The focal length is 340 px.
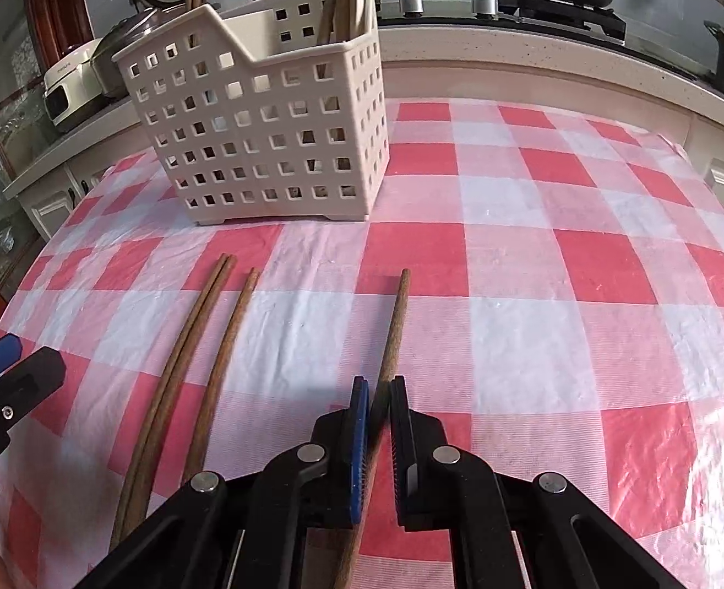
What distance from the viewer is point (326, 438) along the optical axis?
0.089 meters

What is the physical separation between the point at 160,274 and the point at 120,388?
0.287 ft

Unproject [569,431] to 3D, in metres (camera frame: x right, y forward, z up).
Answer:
(0.081, 0.107, -0.053)

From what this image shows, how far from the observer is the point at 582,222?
182 millimetres

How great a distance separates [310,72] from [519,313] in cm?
15.0

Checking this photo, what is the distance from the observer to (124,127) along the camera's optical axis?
0.399 meters

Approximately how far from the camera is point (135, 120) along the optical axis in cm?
39.0

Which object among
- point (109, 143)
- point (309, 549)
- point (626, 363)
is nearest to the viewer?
point (309, 549)

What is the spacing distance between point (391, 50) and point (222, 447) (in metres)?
0.384

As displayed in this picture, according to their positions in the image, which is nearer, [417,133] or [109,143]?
[417,133]

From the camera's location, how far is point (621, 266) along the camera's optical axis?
0.506ft

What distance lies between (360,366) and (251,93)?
5.74 inches

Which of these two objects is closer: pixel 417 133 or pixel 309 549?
pixel 309 549

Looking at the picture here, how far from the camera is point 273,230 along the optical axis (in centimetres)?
21.5

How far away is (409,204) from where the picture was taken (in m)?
0.212

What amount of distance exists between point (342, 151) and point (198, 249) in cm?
12.2

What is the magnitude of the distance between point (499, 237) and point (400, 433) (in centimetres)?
13.5

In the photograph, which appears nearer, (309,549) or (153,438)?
(309,549)

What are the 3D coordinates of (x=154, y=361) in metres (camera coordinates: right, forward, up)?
(-0.114, 0.159, -0.035)

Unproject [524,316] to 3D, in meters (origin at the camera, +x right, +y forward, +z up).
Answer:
(0.075, 0.145, -0.010)

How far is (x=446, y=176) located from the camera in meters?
0.230

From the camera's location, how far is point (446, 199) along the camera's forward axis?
0.694 feet

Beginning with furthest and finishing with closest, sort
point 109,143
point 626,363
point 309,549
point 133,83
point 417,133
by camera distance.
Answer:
point 109,143
point 417,133
point 133,83
point 626,363
point 309,549
